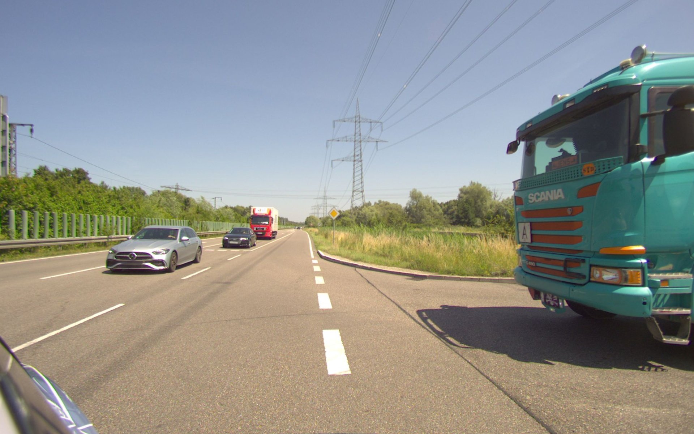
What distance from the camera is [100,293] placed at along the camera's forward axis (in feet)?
25.8

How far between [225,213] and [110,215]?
4530 centimetres

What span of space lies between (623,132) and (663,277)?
107 inches

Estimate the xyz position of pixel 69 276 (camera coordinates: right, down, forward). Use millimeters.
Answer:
(-7791, 1679, 10340)

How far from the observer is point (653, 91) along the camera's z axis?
3.77 meters

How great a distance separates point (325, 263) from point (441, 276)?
648cm

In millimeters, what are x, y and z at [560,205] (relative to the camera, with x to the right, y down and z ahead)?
(2778, -125, 4575)

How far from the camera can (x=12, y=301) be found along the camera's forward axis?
272 inches

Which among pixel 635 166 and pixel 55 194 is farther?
pixel 55 194

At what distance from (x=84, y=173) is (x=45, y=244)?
2799 inches

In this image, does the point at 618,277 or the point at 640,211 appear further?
the point at 618,277

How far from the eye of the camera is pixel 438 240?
16731mm

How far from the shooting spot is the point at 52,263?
13.4 metres

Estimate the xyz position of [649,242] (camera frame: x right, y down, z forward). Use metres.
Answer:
(3.13, 0.27, 3.67)

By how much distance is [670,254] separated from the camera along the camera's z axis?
12.3ft

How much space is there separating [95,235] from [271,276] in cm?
1514

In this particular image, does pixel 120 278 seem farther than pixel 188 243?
No

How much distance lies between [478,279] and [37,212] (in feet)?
73.8

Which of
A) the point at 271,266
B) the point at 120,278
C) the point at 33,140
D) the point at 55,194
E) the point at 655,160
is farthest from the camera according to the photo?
the point at 33,140

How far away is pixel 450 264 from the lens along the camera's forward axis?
11.7 metres

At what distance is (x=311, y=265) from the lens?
15057 millimetres

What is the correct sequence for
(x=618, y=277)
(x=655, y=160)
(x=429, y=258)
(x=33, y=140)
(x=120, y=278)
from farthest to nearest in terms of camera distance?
(x=33, y=140), (x=429, y=258), (x=120, y=278), (x=618, y=277), (x=655, y=160)

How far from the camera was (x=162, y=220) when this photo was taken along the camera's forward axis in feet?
111
